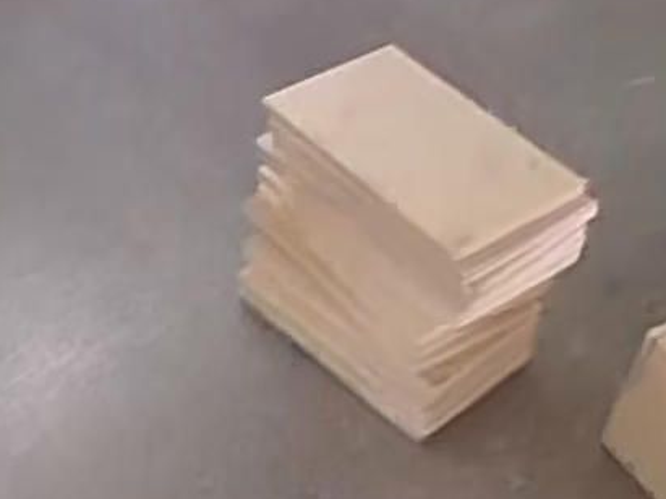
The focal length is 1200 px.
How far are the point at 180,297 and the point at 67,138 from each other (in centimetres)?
19.1

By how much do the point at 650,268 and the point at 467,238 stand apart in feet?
1.050

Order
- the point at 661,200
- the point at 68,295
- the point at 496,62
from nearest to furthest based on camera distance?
the point at 68,295 → the point at 661,200 → the point at 496,62

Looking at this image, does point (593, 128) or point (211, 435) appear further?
point (593, 128)

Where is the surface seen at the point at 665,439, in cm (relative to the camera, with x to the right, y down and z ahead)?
(20.7, 11.9, 75.4)

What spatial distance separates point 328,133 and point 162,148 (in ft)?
0.793

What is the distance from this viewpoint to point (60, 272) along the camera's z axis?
0.899m

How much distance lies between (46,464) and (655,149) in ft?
2.054

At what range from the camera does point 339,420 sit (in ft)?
2.678

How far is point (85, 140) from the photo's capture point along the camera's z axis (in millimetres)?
978

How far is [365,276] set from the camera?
2.580ft

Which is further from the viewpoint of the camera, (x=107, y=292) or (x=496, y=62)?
(x=496, y=62)

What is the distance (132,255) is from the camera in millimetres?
912

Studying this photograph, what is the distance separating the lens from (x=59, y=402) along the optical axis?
2.657 ft

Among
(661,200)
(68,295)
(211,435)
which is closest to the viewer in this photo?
(211,435)

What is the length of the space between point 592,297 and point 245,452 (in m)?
0.323

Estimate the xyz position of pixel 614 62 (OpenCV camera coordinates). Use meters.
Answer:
(0.277, -0.184, 1.183)

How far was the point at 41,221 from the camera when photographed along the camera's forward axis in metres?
0.926

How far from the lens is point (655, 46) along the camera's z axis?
122.0cm

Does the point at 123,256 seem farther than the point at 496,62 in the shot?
No

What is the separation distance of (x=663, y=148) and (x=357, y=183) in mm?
459

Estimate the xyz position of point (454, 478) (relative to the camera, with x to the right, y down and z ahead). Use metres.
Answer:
(0.080, 0.151, 0.791)

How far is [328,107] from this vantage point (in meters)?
0.800
